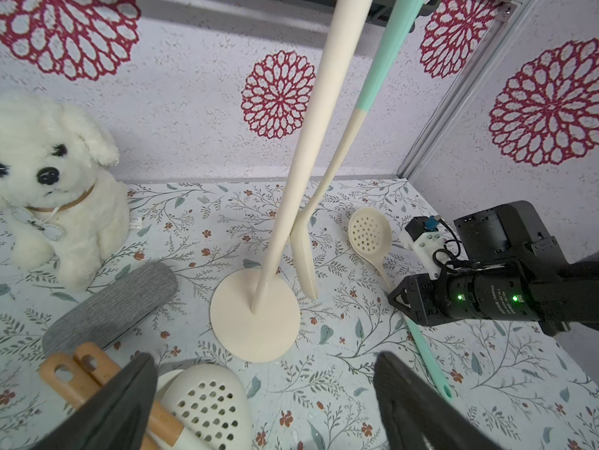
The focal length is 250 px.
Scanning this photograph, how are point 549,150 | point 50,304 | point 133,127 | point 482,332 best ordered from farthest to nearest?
point 549,150, point 482,332, point 133,127, point 50,304

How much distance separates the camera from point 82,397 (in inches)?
7.54

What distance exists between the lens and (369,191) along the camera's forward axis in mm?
667

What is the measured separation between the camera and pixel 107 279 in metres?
0.344

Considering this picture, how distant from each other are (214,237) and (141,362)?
38.2cm

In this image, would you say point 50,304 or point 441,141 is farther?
point 441,141

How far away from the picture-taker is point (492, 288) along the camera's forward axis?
314 millimetres

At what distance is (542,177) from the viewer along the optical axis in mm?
573

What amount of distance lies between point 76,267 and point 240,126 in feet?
1.218

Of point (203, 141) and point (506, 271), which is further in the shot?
point (203, 141)

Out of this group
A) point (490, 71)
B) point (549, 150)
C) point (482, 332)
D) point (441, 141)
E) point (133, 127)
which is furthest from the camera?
point (441, 141)

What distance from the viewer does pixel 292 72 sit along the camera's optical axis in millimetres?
484

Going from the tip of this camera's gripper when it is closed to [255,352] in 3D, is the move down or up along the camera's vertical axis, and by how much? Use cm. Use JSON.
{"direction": "down", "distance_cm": 11.4}

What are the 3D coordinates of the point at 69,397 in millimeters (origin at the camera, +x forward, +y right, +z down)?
(188, -191, 134)

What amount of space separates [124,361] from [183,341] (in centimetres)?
7.0

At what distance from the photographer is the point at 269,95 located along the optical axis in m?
0.499

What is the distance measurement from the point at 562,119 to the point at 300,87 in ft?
1.648

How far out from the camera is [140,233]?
40.9 cm

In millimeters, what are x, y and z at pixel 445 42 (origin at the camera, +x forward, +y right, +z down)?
(570, 307, -364)

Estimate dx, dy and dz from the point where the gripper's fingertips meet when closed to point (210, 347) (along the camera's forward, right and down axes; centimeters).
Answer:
(23.5, -11.2, 10.6)

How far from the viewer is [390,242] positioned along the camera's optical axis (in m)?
0.547

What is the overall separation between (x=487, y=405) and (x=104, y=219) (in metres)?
0.606

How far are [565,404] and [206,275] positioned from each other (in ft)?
1.941

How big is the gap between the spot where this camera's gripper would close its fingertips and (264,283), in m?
0.228

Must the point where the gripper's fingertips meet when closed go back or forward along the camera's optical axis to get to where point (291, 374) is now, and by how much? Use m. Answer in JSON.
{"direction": "forward", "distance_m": 0.245}

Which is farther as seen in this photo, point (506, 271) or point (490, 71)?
point (490, 71)

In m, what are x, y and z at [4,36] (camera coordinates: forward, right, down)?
(0.297, -0.405, -0.244)
